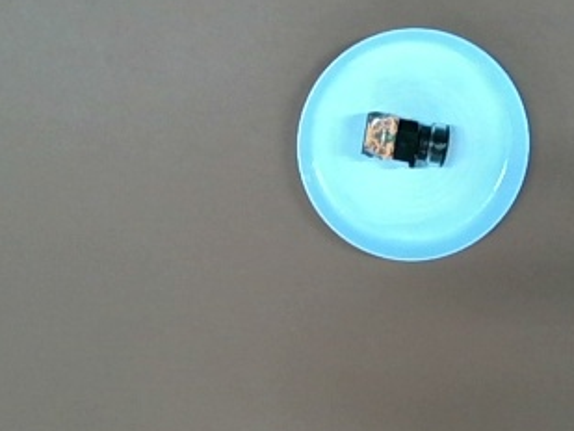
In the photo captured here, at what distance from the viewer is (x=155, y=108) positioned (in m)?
0.600

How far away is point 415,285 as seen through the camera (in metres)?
0.607

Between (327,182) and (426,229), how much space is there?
0.297ft

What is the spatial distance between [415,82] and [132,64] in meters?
0.228

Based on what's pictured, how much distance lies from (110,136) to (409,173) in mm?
247

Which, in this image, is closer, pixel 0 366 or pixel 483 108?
pixel 483 108

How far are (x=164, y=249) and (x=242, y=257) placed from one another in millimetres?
66

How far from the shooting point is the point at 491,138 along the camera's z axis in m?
0.572

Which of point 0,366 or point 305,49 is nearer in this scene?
point 305,49

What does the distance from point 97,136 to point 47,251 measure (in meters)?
0.108

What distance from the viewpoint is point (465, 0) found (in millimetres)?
564

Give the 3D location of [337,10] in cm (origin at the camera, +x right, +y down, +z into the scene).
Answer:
(4.1, -16.4, 57.5)

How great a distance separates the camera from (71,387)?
2.128 ft

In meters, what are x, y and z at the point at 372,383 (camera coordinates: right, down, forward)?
(0.075, 0.147, 0.624)

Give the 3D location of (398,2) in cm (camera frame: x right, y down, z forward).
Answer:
(8.9, -16.9, 56.9)

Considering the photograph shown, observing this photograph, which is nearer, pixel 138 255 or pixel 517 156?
pixel 517 156

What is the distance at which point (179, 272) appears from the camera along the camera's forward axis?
62.2 cm

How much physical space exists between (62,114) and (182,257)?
152 millimetres

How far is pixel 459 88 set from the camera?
0.569 metres

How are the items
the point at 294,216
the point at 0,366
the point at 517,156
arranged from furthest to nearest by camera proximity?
the point at 0,366, the point at 294,216, the point at 517,156

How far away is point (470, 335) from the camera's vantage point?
0.609 metres

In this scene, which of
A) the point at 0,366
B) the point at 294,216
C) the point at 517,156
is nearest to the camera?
the point at 517,156

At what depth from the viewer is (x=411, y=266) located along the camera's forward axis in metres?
0.604
